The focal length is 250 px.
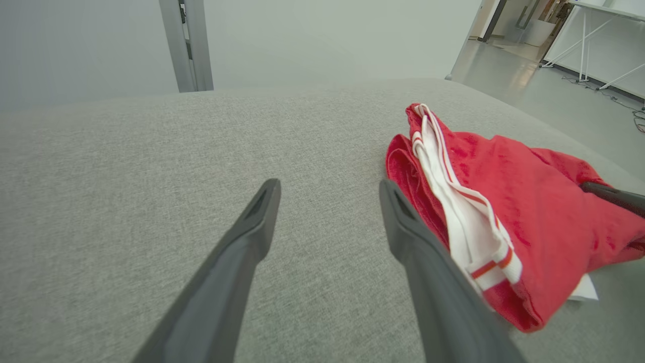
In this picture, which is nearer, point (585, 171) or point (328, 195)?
point (328, 195)

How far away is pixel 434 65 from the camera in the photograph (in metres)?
0.95

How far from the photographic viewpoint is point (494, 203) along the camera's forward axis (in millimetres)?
170

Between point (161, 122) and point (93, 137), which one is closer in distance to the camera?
point (93, 137)

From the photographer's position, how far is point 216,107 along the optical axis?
0.893 feet

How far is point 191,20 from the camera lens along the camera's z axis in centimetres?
48.6

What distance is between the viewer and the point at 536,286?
0.13m

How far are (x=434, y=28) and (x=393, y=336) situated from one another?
974mm

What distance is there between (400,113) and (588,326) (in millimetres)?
265

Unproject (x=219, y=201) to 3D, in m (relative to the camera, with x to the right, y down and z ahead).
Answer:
(-0.070, 0.019, 0.168)

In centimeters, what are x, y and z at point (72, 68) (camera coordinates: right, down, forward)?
(-46.2, -19.6, 42.9)

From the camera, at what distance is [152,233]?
0.14 meters

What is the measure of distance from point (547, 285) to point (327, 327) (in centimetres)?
12.5

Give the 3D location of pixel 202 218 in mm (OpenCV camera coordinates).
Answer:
(-77, 29, 156)

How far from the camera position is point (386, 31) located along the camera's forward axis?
0.73m

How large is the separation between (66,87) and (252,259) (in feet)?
2.03

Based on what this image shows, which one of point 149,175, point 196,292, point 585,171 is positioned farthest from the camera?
point 585,171

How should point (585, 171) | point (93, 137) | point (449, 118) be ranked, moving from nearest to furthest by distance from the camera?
point (93, 137) < point (585, 171) < point (449, 118)

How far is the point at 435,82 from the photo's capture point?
0.51 metres

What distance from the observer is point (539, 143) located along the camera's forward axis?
34.0 centimetres

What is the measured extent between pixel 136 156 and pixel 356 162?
181mm

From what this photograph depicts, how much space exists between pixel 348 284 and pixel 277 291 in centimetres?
4.0

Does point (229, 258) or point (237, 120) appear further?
point (237, 120)
